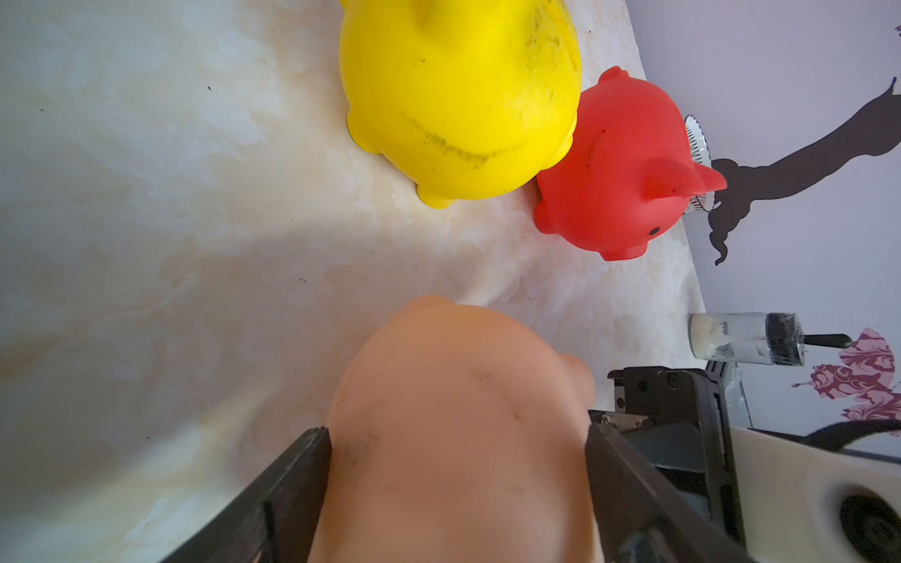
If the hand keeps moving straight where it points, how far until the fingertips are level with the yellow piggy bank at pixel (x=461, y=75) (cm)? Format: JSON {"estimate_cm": 6.6}
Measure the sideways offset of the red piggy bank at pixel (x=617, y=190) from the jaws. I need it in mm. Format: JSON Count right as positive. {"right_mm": 106}
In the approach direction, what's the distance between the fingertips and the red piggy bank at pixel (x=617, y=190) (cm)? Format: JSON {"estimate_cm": 14.1}
